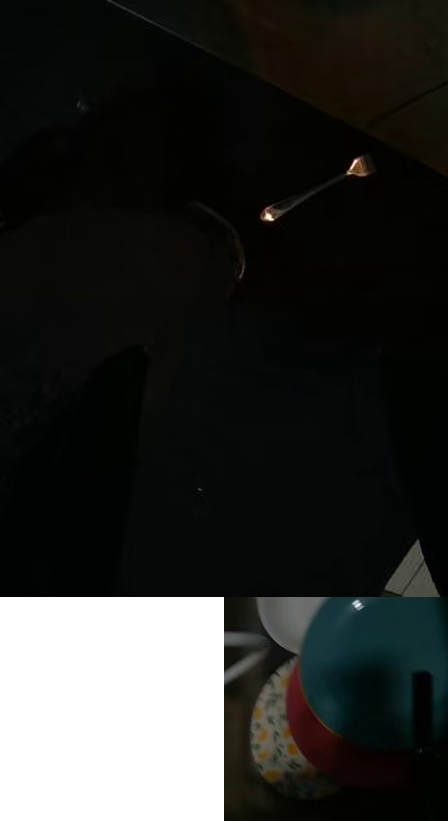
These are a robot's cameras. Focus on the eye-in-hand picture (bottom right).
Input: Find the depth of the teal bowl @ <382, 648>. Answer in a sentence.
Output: From the lens, the teal bowl @ <382, 648> is about 358 millimeters away.
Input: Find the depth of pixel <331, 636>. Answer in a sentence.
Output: From the lens, pixel <331, 636> is about 383 millimeters away.
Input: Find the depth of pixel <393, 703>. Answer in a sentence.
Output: From the lens, pixel <393, 703> is about 338 millimeters away.
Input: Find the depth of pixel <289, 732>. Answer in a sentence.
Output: From the lens, pixel <289, 732> is about 419 millimeters away.
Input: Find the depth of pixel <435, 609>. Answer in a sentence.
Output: From the lens, pixel <435, 609> is about 340 millimeters away.
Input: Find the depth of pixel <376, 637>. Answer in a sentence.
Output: From the lens, pixel <376, 637> is about 363 millimeters away.
